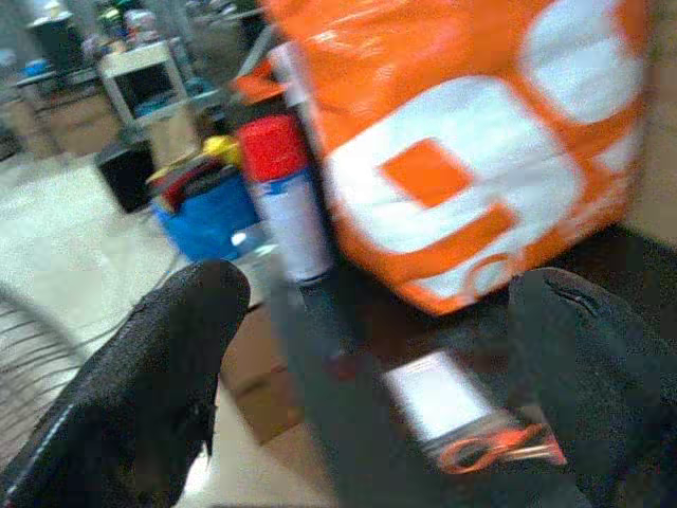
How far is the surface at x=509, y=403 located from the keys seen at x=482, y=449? 1.8 inches
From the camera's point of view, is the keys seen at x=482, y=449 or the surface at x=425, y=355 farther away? The surface at x=425, y=355
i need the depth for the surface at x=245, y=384 36.0 inches
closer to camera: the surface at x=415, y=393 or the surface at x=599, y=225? The surface at x=415, y=393
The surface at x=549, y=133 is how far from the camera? 14.7 inches
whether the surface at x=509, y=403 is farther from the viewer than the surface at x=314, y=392 No
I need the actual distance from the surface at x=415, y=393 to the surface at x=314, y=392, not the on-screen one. 3.9 inches
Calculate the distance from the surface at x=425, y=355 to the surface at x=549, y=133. 9.1 inches
